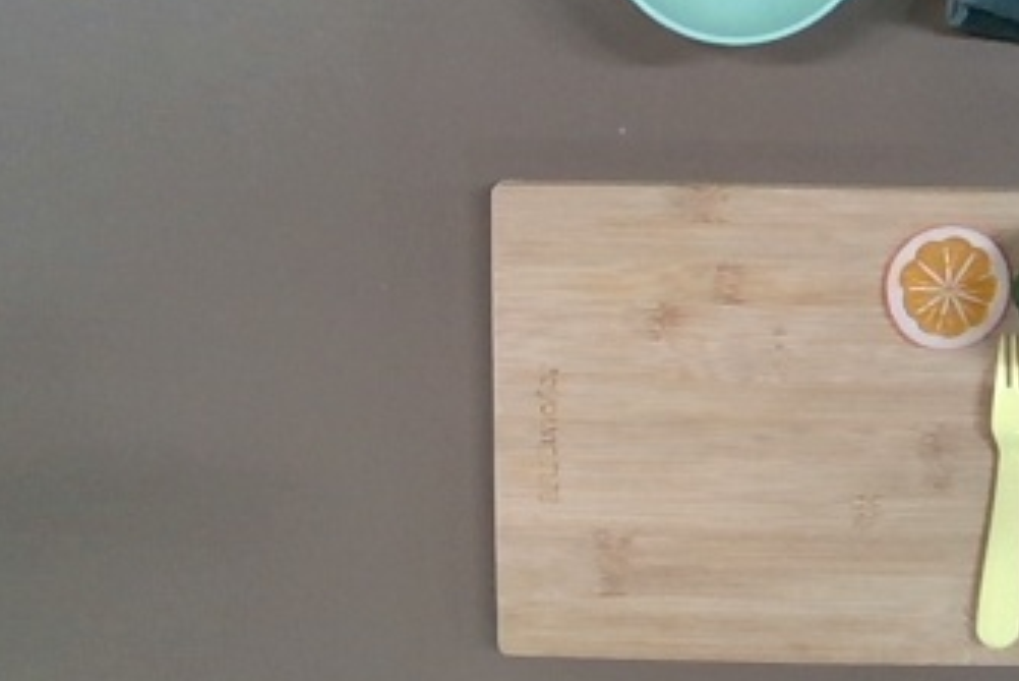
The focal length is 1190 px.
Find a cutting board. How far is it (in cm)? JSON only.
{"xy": [709, 450], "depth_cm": 56.7}
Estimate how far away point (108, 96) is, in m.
0.550
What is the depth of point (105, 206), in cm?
56.1
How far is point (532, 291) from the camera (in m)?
0.552
